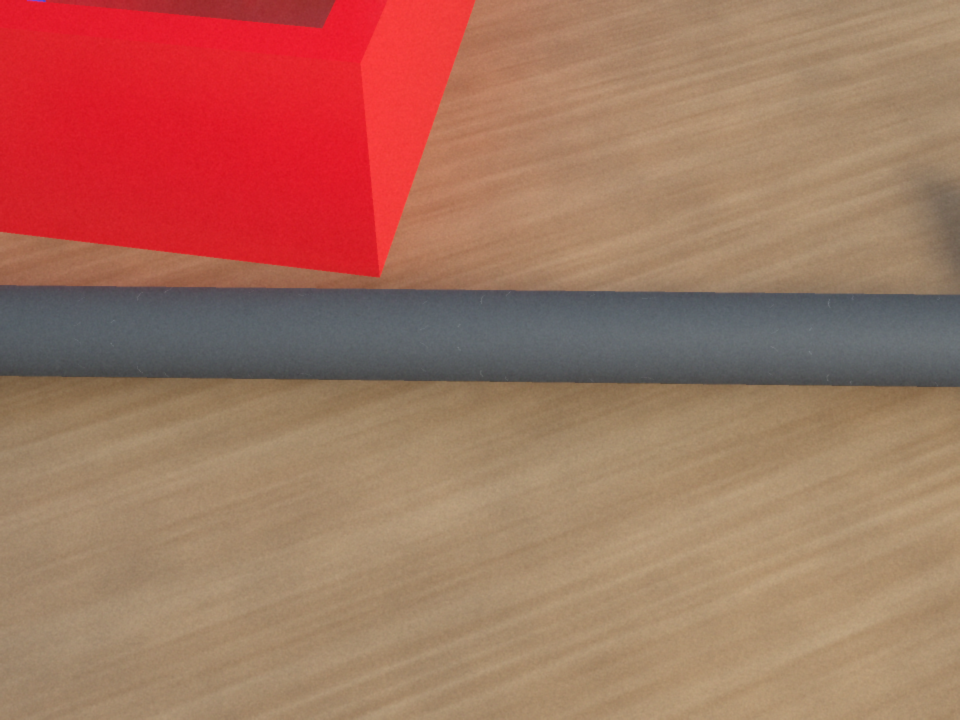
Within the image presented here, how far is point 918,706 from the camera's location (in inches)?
11.36

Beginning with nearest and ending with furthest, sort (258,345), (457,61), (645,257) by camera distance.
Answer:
(258,345) → (645,257) → (457,61)

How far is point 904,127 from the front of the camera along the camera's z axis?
0.433 m

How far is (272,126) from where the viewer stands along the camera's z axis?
1.152ft

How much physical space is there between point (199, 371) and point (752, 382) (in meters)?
0.147

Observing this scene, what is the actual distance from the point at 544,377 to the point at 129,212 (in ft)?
0.449

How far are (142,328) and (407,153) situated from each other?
10.7cm

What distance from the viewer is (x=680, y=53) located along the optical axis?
464mm

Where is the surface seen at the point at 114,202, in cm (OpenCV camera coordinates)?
(-10.8, -4.7, 38.3)

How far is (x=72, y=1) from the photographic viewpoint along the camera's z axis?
48.6 centimetres

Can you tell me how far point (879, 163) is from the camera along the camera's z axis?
420mm

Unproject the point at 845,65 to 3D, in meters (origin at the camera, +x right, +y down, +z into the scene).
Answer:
(0.129, -0.104, 0.458)

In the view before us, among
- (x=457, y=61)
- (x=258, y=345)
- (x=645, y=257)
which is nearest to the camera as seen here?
(x=258, y=345)

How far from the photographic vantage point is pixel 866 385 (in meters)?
0.346

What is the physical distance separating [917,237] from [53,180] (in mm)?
260

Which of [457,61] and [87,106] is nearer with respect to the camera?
[87,106]

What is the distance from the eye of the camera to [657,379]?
13.53 inches

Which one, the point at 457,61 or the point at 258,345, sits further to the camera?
the point at 457,61

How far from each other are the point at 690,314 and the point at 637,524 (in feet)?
0.187

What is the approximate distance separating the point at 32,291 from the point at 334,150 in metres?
0.089

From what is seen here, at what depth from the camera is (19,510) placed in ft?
1.076

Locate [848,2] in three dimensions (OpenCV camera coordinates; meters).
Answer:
(0.138, -0.134, 0.486)
